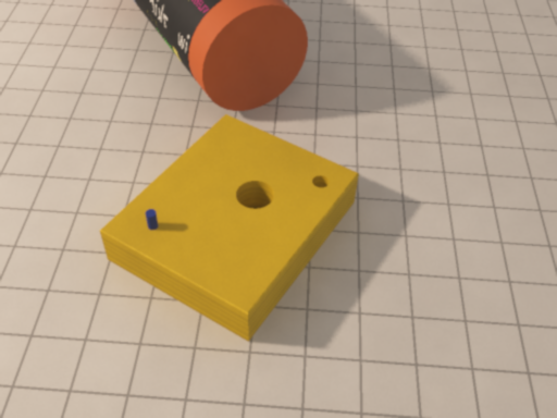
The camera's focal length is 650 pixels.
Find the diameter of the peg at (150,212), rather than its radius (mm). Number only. 4
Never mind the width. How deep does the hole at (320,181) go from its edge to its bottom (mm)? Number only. 5
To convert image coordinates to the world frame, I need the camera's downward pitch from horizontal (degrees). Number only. 48
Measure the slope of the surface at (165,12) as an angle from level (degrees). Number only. 71
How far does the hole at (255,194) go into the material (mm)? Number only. 16
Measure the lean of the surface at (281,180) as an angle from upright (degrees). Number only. 90
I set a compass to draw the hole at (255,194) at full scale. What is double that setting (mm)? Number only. 16
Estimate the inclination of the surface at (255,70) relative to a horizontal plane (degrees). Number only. 90
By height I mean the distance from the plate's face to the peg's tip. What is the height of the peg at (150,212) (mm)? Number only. 8
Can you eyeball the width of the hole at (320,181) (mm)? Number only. 7
